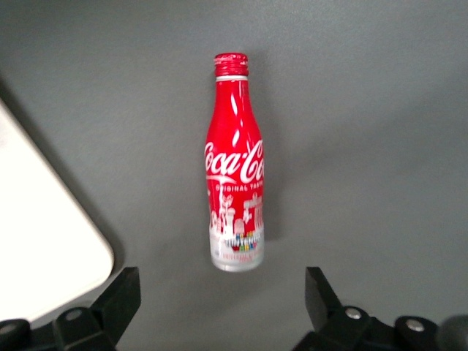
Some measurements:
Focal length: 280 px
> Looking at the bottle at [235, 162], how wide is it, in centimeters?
Around 5.0cm.
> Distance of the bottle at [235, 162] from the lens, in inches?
Around 9.0in.
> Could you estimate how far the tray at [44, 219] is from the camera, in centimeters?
Around 29.4cm.
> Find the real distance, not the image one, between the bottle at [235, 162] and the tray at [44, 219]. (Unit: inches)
Around 8.7in.
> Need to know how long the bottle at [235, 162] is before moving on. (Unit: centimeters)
Around 18.4cm.
